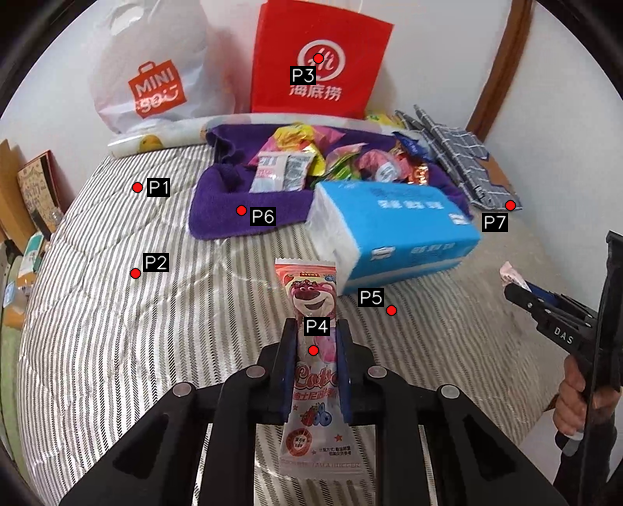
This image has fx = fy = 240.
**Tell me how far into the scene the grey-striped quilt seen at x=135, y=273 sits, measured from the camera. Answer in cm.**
16.9 cm

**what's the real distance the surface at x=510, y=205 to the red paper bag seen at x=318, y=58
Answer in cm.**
50.9 cm

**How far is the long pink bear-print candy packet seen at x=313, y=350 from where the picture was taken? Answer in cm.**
10.8 cm

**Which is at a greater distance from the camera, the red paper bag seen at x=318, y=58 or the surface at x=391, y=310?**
the red paper bag seen at x=318, y=58

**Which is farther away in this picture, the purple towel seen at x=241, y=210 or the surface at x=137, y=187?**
the surface at x=137, y=187

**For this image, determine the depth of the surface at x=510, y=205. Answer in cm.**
40.8 cm

